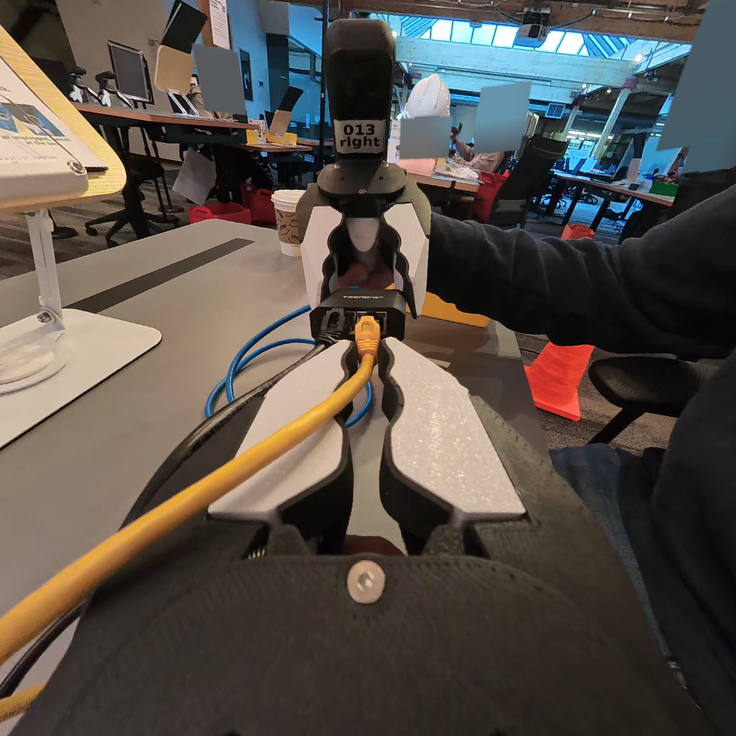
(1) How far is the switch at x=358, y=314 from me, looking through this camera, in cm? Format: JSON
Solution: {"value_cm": 16.3}
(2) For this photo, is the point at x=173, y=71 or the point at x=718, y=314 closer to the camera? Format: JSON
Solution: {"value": "point at x=718, y=314"}
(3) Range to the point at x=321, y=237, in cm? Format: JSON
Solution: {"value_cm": 21.9}
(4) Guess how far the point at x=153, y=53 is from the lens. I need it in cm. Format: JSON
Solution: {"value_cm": 499.7}
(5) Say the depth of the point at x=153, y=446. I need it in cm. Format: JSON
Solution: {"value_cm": 26.2}
